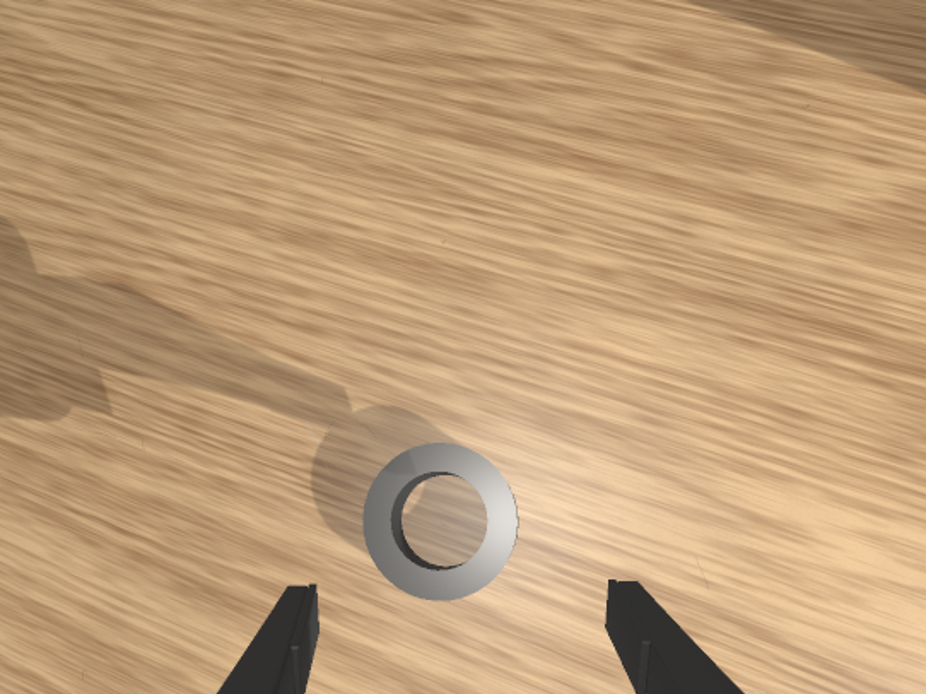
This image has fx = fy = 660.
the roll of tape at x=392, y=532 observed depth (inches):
8.6
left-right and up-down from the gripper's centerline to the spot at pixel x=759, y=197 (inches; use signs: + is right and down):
4.4, -3.8
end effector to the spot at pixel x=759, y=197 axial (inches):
4.2
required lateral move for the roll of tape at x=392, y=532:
left
